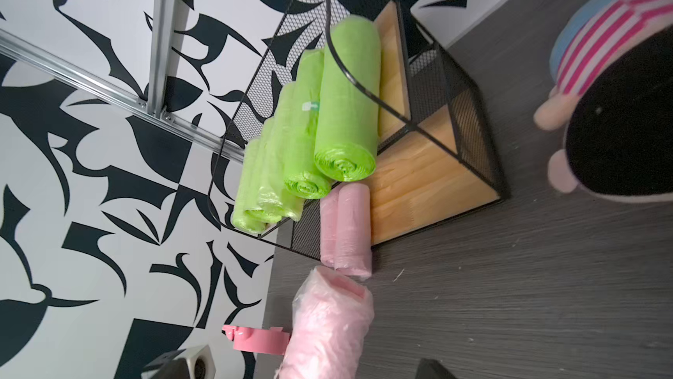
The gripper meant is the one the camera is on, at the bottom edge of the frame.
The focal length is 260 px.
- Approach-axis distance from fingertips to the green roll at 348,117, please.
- 14.8 centimetres ahead.
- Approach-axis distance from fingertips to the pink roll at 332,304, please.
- 7.9 centimetres ahead.
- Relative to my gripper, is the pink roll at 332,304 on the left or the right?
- The pink roll at 332,304? right.
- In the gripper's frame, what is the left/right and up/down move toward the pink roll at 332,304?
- It's 1.7 centimetres to the right and 4.3 centimetres down in the gripper's frame.
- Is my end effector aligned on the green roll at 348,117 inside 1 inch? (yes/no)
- No
